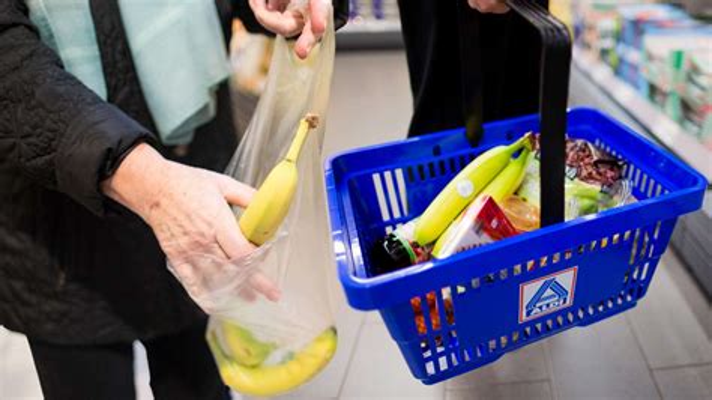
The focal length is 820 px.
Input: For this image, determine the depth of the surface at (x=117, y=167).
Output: About 0.800 m.
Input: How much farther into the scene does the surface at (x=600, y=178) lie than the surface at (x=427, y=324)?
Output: About 0.142 m.
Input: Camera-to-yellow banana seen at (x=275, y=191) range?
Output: About 0.821 m.
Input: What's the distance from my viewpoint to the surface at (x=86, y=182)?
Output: About 0.797 m.
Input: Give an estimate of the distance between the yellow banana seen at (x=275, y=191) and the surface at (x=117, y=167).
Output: About 0.155 m.
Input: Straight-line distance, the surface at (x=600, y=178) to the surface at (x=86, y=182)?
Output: About 0.588 m.
